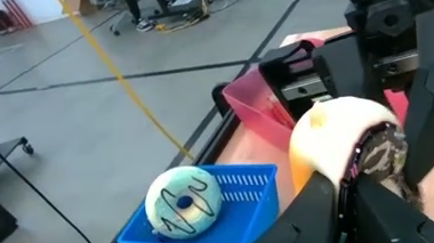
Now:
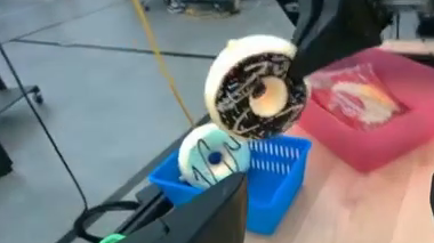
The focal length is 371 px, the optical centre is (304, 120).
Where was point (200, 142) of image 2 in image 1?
[163, 192]
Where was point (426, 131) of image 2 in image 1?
hidden
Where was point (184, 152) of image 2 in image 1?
[150, 206]
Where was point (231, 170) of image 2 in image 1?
[203, 211]
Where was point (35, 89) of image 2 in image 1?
[23, 140]
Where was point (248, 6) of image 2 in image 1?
[216, 8]
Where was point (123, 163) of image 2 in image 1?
[125, 196]
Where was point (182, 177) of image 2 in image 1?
[154, 230]
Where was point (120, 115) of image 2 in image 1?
[112, 148]
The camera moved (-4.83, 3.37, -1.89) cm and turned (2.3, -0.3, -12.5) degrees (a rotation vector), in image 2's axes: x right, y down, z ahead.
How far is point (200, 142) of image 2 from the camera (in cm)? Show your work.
Same point in image 1: (163, 192)
Lens distortion: small
With the camera's turn undone = (163, 192) rotated by (-2.3, 0.3, 12.5) degrees = (150, 175)
Shift in x = 150 - 200 = -50 px
Pixels from centre = 150 - 304 = -154 px
Depth = (focal length * move right - pixels from centre * move ahead) / shift = (371 * (-4.83) - (-154) * (-1.89)) / (-50) = (-1791.93 - 291.06) / (-50) = -2082.99 / (-50) = 41.7 cm
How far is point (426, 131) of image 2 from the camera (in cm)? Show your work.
Same point in image 1: hidden, so can't triangulate
Depth ≈ 47.3 cm
